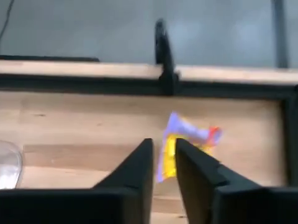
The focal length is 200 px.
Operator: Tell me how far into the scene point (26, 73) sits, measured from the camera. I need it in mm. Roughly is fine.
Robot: The depth is 268 mm.
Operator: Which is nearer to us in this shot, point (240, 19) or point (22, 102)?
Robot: Point (22, 102), it seems.
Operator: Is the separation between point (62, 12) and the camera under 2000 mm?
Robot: Yes
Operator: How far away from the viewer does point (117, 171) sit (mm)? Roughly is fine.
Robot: The camera is 68 mm from point (117, 171).
